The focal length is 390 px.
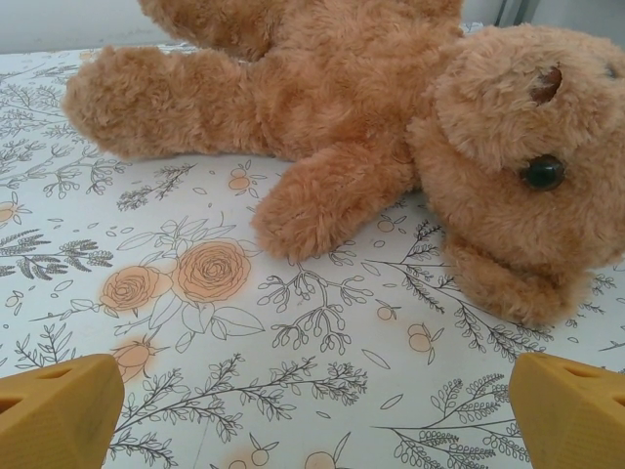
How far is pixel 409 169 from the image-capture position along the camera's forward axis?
19.5 centimetres

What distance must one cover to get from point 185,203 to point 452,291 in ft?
0.519

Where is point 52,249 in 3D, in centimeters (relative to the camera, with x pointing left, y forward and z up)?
(14.3, 20.8, -0.9)

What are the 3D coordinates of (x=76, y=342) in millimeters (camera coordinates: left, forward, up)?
(108, 174, -50)

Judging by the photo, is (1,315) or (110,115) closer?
(1,315)

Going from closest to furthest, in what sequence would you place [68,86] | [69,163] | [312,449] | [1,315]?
[312,449] → [1,315] → [68,86] → [69,163]

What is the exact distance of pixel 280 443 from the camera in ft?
0.481

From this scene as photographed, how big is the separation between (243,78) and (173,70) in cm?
3.9

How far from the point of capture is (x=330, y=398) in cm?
15.7

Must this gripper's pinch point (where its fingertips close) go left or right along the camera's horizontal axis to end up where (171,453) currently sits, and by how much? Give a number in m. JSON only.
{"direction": "left", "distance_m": 0.055}

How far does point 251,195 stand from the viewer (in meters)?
0.234

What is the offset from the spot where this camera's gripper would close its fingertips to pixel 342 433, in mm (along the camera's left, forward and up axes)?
(-11, 55, -43)

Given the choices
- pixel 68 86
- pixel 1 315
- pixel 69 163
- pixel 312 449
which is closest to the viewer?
pixel 312 449

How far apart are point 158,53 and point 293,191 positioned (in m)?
0.118

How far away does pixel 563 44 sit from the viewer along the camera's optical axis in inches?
5.73

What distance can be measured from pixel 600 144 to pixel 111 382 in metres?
0.176

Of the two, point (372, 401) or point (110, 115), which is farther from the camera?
point (110, 115)

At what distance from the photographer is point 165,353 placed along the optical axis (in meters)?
0.170

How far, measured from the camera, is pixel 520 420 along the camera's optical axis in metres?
0.091

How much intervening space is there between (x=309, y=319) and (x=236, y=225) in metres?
0.072

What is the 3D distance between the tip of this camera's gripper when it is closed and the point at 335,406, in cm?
7.2

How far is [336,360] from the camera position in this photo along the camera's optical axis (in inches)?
6.61

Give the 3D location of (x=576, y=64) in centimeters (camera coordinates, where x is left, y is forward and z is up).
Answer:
(-9.6, 13.9, 6.1)

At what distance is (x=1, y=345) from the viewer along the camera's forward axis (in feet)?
0.569

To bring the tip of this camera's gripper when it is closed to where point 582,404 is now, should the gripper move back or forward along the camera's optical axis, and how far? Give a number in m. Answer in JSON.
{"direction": "back", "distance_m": 0.023}

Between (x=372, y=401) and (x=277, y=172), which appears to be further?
(x=277, y=172)

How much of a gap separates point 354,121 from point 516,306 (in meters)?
0.115
